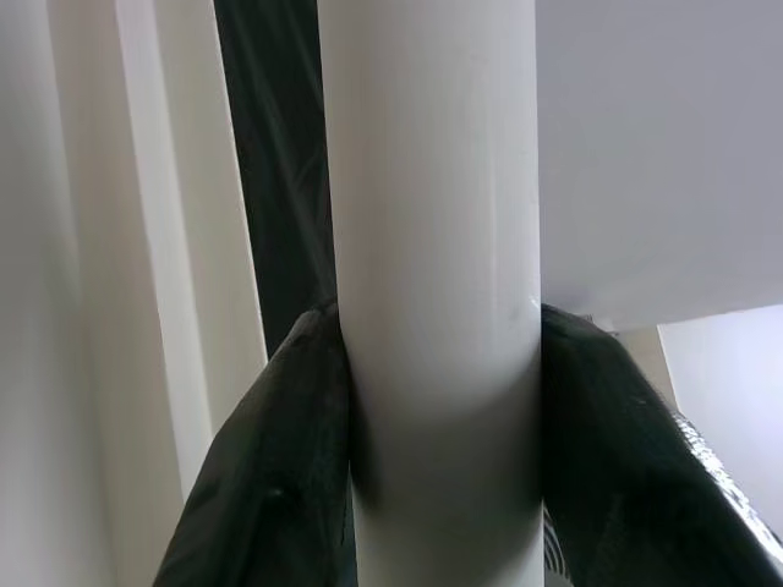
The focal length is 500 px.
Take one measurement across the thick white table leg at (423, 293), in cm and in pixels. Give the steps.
True size: about 3.0 cm
Endpoints: (339, 295), (538, 291)
Size in the image = sqrt((538 - 339)^2 + (295 - 291)^2) = 199 px
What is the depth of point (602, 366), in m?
0.065
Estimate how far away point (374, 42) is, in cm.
6.5
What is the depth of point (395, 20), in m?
0.064
